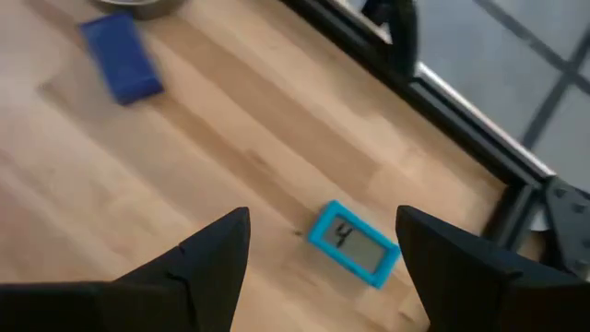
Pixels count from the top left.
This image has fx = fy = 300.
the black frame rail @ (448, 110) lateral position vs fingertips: right by 107 millimeters
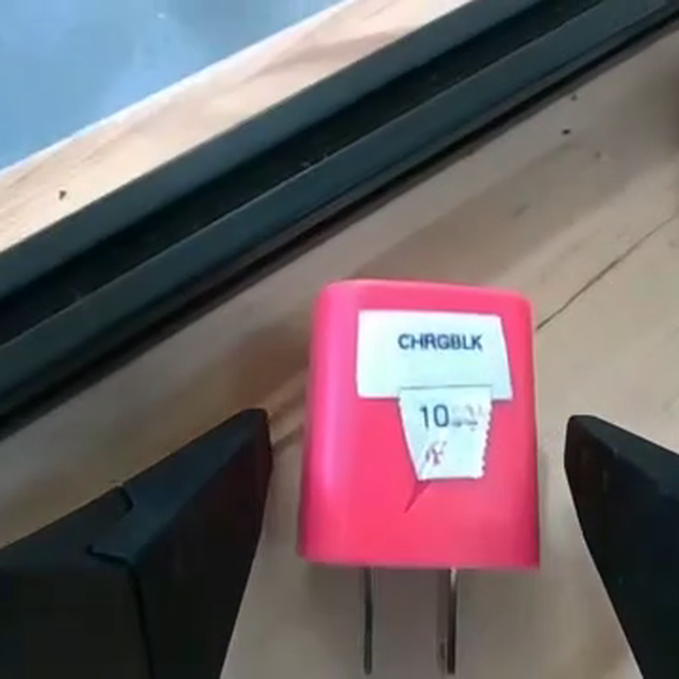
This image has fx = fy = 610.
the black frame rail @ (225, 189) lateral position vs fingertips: left by 32 millimeters
